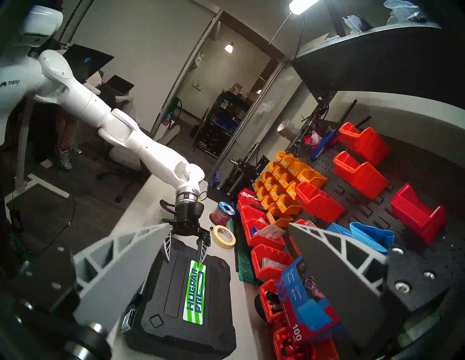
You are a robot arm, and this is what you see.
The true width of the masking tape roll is 11.3 cm.
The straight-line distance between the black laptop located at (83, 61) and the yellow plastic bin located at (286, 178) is 128.4 cm.
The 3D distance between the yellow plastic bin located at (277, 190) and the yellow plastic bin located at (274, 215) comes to 13.6 cm.
